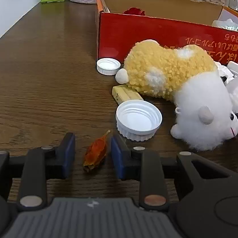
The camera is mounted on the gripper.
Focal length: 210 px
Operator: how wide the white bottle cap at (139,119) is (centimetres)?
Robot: 3.9 centimetres
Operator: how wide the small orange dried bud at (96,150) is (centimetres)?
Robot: 1.5 centimetres
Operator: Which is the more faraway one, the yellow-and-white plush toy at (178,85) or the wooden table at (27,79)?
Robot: the wooden table
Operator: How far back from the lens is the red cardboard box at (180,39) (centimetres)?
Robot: 26.2 centimetres
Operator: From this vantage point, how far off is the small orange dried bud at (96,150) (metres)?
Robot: 0.156 metres
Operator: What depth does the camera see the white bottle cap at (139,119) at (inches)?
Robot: 7.0 inches
